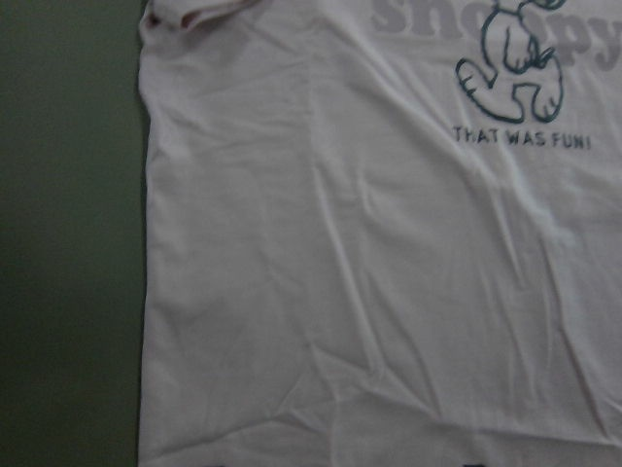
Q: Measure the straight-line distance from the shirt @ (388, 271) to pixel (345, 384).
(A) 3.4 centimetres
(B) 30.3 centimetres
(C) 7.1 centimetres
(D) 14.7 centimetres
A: C
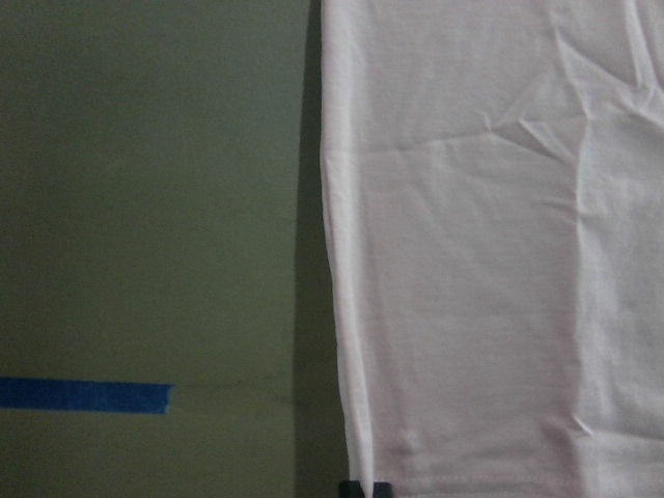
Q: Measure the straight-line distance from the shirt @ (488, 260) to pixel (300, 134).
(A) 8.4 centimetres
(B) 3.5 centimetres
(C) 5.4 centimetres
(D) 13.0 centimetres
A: A
